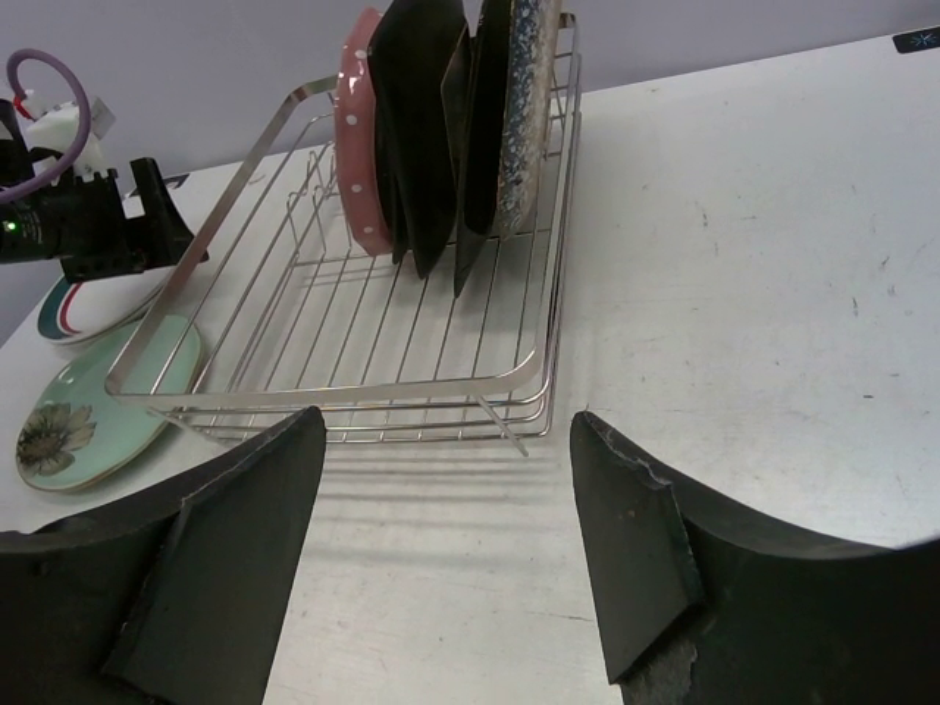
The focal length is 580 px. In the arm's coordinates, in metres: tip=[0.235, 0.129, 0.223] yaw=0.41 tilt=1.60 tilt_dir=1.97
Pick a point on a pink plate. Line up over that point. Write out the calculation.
Pink plate: pixel (354, 110)
Spot straight below the gripper: (594, 642)
Gap right in the image: about -0.092 m
Gap up in the image: about 0.307 m
Image right, in the arm's axes = (cos(yaw), sin(yaw)) = (cos(0.41), sin(0.41)) = (0.917, 0.399)
Image up, in the arm's axes = (-sin(yaw), cos(yaw)) = (-0.399, 0.917)
Move = gap right * image right + gap up * image up = -0.092 * (0.917, 0.399) + 0.307 * (-0.399, 0.917) = (-0.207, 0.245) m
Goal = tip + move = (0.235, 0.129) + (-0.207, 0.245) = (0.028, 0.374) m
Length of the move = sqrt((-0.207)^2 + 0.245^2) = 0.321 m
Already lined up (within 0.02 m)? 0.321 >= 0.02, so no
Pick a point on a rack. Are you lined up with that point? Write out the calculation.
Rack: pixel (304, 319)
Spot straight below the gripper: (594, 642)
Gap right in the image: about -0.232 m
Gap up in the image: about 0.300 m
Image right, in the arm's axes = (cos(yaw), sin(yaw)) = (cos(0.41), sin(0.41)) = (0.917, 0.399)
Image up, in the arm's axes = (-sin(yaw), cos(yaw)) = (-0.399, 0.917)
Move = gap right * image right + gap up * image up = -0.232 * (0.917, 0.399) + 0.300 * (-0.399, 0.917) = (-0.332, 0.183) m
Goal = tip + move = (0.235, 0.129) + (-0.332, 0.183) = (-0.097, 0.312) m
Length of the move = sqrt((-0.332)^2 + 0.183^2) = 0.379 m
Lined up (within 0.02 m)? 0.379 >= 0.02, so no
